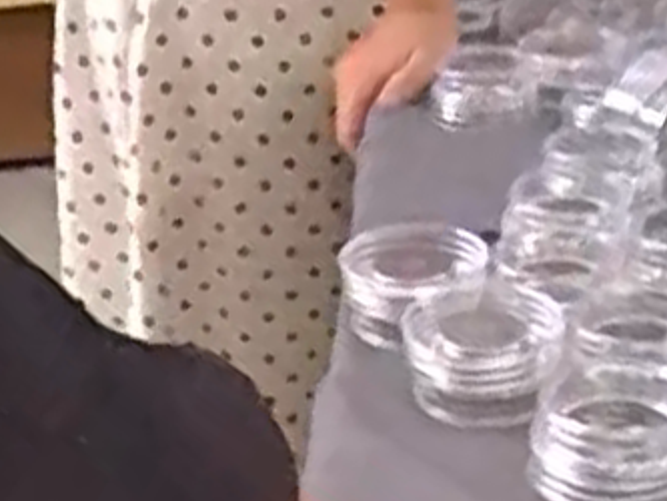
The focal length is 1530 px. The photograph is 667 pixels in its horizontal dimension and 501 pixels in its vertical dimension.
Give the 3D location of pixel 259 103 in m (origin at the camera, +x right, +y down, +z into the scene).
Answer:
(-0.050, -0.098, 1.021)

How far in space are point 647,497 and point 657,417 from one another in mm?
31

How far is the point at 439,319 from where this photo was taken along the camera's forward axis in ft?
2.081

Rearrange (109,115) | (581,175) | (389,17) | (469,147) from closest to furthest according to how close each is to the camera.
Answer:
1. (581,175)
2. (469,147)
3. (389,17)
4. (109,115)

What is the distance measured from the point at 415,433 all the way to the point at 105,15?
51.4cm

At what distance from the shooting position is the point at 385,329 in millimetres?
658

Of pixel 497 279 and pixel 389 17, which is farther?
pixel 389 17

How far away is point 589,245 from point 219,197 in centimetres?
41.7

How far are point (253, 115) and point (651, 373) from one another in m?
0.500

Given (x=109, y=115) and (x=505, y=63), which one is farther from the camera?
(x=109, y=115)

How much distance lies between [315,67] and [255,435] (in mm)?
713

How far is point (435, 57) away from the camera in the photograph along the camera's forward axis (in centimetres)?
93.5

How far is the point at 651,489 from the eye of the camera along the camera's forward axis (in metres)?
0.548

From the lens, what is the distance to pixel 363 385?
61.9 cm

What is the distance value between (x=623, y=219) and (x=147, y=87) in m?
0.413

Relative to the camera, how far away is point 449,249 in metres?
0.682

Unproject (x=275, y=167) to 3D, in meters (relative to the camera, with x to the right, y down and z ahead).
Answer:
(-0.040, -0.057, 1.045)

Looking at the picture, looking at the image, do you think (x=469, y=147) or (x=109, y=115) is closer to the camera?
(x=469, y=147)

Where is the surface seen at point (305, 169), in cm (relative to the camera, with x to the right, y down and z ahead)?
(-1.9, -5.6, 105.1)

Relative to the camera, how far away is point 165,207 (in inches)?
42.10

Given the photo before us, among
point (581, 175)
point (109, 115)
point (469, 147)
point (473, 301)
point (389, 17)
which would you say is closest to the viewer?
point (473, 301)

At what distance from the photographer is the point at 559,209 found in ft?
2.385

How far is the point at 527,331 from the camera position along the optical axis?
613 mm
